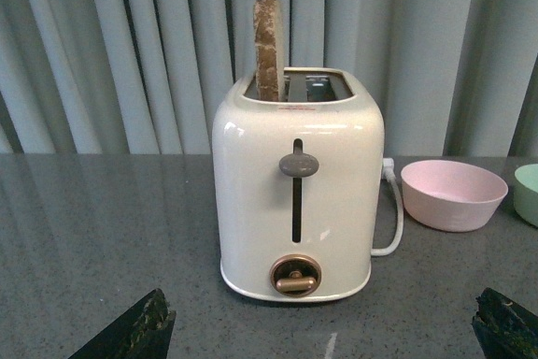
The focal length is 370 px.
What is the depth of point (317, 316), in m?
0.303
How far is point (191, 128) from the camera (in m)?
0.604
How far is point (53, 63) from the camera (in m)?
0.551
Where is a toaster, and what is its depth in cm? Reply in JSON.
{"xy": [298, 159], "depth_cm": 22.2}
